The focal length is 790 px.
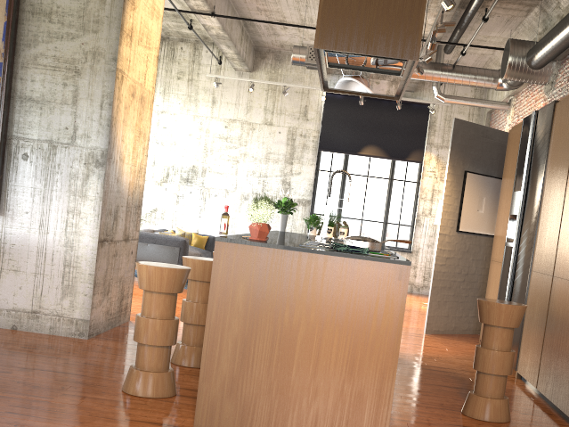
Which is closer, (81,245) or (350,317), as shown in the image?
(350,317)

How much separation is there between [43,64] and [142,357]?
11.3 feet

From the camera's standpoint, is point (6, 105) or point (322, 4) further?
point (6, 105)

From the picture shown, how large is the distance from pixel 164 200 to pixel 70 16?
11381mm

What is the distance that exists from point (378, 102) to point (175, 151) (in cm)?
493

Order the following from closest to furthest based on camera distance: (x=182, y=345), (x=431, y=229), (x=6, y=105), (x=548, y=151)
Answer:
(x=182, y=345)
(x=6, y=105)
(x=548, y=151)
(x=431, y=229)

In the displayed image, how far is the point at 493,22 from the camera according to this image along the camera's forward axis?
1408 cm

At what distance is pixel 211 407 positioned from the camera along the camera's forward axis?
5006 millimetres

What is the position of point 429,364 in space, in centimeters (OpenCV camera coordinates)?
(163, 168, 869)

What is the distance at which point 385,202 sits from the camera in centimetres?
1875

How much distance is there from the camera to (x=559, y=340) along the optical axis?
7.01 metres

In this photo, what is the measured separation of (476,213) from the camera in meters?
11.7

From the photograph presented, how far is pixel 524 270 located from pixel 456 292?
2.97 metres

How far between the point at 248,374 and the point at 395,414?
1680 millimetres

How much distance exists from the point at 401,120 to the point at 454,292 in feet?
25.5

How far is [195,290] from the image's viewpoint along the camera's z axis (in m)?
7.07

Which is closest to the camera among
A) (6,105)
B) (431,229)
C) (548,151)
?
(6,105)

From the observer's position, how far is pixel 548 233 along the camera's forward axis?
794 centimetres

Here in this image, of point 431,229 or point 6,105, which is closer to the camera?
point 6,105

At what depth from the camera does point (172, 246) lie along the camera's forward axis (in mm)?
13920

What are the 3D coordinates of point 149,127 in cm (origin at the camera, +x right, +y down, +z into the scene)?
(-154, -97, 919)

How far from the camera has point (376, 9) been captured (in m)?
5.02

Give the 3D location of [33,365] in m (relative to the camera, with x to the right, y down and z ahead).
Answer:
(-2.01, 1.22, 6.35)
